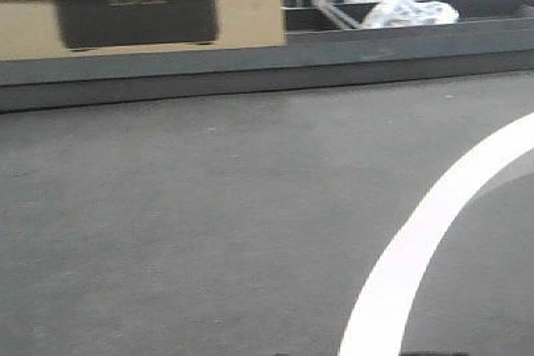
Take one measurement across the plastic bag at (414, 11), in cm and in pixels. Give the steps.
Physical size ≈ 26.6 cm
Endpoints: (367, 15), (455, 9)
Size in the image = sqrt((455 - 367)^2 + (15 - 9)^2) = 88 px
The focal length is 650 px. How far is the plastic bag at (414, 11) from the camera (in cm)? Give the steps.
Depth = focal length * physical size / size in the image = 650 * 26.6 / 88 = 196.5 cm
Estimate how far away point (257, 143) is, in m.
0.889
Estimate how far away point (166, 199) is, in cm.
73.5
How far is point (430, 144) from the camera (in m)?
0.893
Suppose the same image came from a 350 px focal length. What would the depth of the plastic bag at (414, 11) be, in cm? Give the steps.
Depth = focal length * physical size / size in the image = 350 * 26.6 / 88 = 105.8 cm
